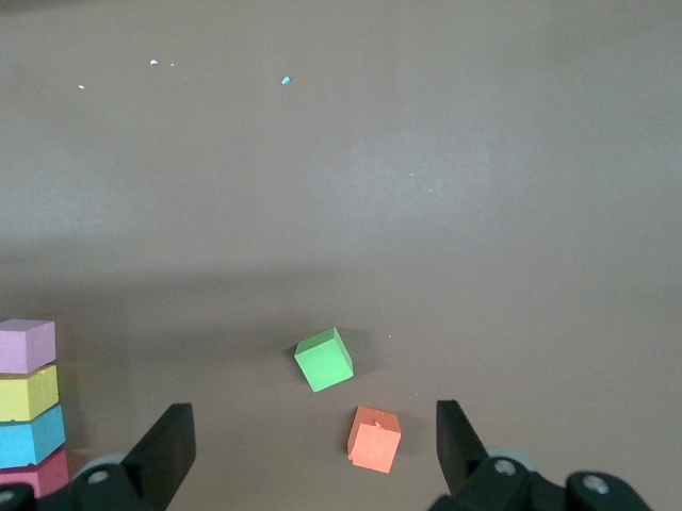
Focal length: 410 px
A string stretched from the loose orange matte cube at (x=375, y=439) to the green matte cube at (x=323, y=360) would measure 134 mm.
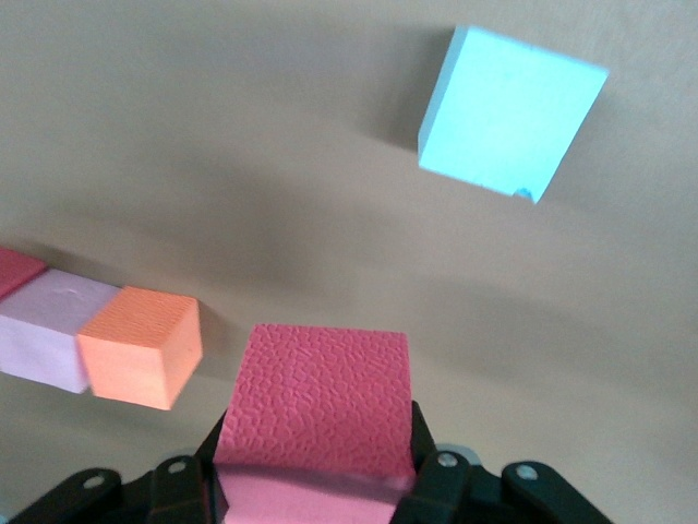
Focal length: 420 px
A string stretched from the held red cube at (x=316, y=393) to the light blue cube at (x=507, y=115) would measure 137 mm.
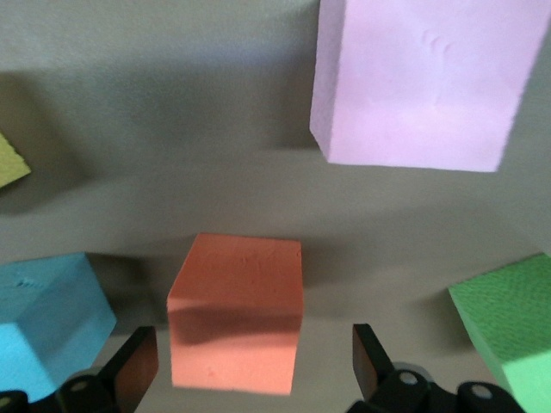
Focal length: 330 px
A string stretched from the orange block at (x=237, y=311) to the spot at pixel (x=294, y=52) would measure 121 mm.
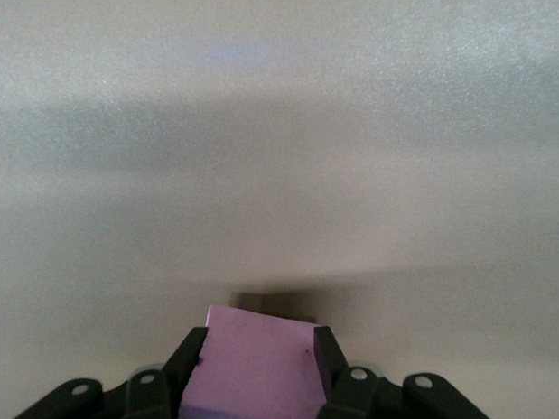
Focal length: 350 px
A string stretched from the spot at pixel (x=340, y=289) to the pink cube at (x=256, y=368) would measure 59 mm.
